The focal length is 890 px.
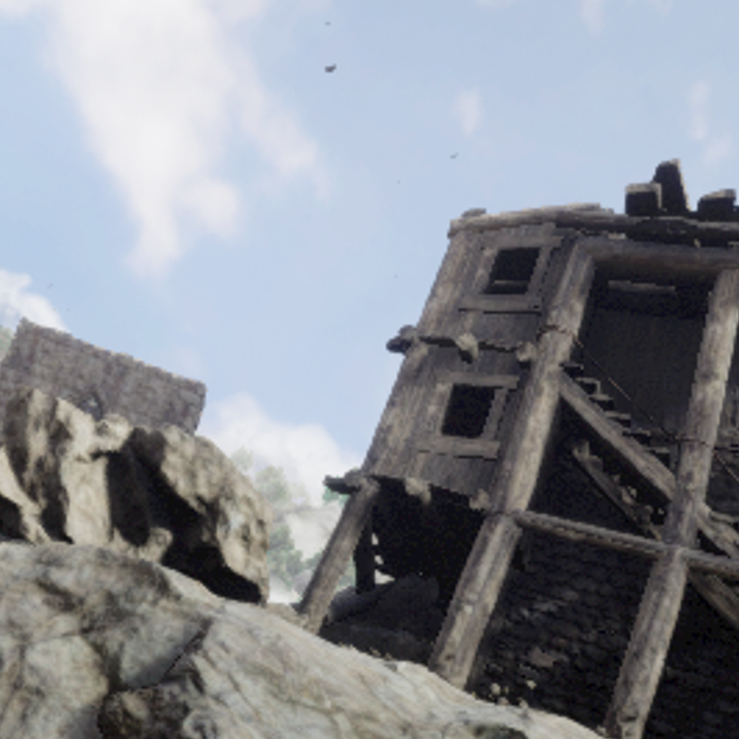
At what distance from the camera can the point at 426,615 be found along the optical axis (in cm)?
1572

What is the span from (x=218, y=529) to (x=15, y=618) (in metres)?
2.60

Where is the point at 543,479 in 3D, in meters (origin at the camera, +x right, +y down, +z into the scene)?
(2.88, 1.99, 16.11)

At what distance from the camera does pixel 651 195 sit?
15.4 m

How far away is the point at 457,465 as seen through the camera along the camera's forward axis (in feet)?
48.3

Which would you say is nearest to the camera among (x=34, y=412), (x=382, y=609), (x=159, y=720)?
(x=159, y=720)

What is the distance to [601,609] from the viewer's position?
49.4 ft

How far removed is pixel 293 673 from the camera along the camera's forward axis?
25.9 ft

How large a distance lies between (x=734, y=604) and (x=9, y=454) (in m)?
11.1

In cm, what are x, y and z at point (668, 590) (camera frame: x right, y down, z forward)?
(394, 308, 1281)

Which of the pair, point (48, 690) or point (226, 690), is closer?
point (226, 690)

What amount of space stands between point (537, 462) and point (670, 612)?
290 cm

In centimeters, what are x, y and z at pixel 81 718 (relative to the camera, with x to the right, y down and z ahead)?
(-261, 320, 751)

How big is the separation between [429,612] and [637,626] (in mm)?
4068

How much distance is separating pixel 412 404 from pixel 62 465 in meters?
6.64

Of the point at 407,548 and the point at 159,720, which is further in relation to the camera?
the point at 407,548

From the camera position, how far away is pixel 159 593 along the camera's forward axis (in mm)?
8748

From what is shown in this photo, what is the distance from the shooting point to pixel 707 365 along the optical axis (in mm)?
14590

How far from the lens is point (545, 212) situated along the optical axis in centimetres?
1696

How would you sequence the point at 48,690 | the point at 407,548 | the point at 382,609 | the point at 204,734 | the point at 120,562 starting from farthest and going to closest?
1. the point at 407,548
2. the point at 382,609
3. the point at 120,562
4. the point at 48,690
5. the point at 204,734

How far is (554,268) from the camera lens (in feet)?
54.0

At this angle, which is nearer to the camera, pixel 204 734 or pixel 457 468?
pixel 204 734

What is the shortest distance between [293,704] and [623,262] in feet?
34.8
